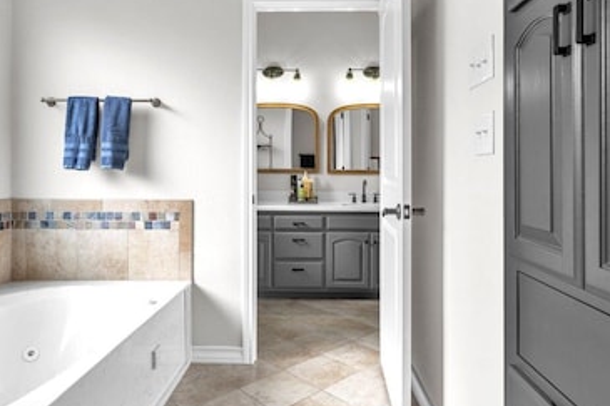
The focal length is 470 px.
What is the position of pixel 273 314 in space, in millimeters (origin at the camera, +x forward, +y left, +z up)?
(3714, 247, -849)

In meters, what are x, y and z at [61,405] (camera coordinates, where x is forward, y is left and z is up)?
(1.41, 0.71, -0.58)

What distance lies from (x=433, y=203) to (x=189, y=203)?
4.62ft

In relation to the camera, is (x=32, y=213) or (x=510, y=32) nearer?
(x=510, y=32)

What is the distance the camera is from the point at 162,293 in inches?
100

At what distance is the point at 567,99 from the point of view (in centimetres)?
87

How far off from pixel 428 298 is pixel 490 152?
998mm

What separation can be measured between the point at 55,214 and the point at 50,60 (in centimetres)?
89

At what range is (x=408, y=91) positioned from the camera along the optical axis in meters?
1.84

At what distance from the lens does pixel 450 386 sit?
1.83 m

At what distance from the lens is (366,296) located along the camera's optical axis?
164 inches

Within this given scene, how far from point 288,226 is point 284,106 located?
1.26m

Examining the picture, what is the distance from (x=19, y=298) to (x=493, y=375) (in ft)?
7.38

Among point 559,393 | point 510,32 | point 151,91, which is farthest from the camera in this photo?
point 151,91

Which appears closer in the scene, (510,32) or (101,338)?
(510,32)

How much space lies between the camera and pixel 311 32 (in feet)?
14.9

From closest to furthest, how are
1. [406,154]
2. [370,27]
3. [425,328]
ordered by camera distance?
1. [406,154]
2. [425,328]
3. [370,27]

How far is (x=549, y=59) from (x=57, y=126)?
8.71 feet

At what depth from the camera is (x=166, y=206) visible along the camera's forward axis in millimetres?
2749

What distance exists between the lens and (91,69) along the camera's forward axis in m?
2.70

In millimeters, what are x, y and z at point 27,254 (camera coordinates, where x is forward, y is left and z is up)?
(2791, 1618, -292)

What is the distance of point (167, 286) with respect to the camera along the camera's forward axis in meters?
2.66

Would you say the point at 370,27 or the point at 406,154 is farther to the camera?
the point at 370,27
